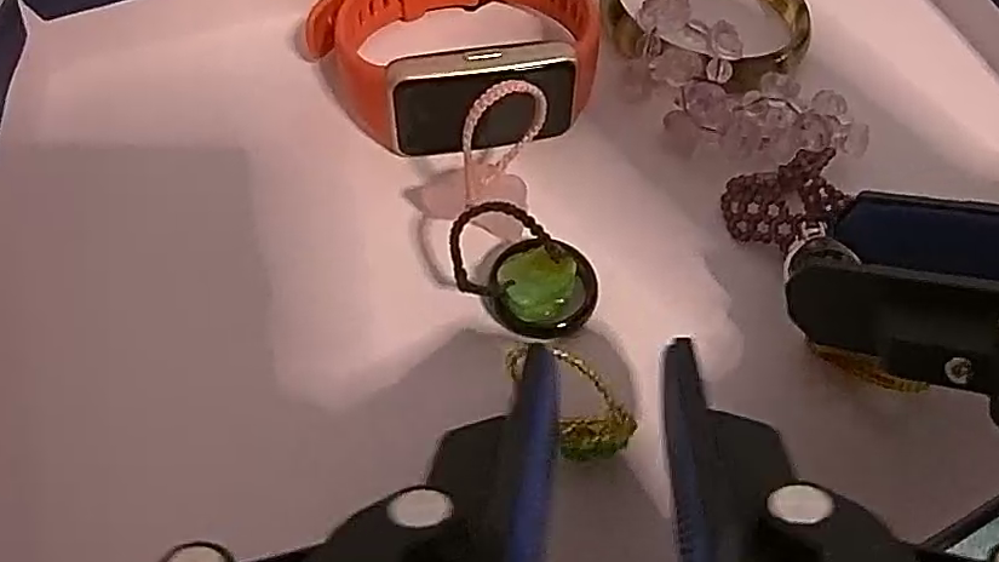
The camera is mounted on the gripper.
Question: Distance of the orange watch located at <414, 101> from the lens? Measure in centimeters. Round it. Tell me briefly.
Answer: Close to 15 cm.

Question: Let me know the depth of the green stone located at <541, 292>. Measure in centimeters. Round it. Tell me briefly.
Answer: Looks like 14 cm.

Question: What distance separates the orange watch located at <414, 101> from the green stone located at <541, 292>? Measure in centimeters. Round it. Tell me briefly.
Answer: Approximately 5 cm.

